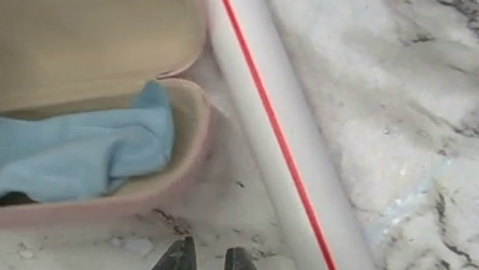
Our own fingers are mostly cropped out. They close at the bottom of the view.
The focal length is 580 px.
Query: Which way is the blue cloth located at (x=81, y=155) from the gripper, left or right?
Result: Left.
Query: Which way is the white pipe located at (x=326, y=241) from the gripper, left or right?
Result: Right.
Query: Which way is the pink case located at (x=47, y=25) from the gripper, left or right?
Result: Left.
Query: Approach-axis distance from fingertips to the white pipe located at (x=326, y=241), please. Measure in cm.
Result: 2.5 centimetres.
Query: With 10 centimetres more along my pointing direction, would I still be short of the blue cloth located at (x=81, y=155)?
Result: No.
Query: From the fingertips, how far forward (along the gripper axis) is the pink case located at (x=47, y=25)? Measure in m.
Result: 0.110 metres.
